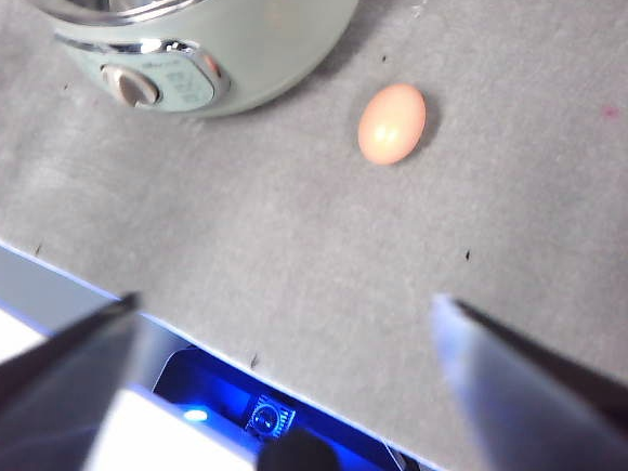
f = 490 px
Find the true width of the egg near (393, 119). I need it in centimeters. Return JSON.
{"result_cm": 4.4}
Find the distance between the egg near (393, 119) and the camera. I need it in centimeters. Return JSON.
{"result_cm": 33.3}
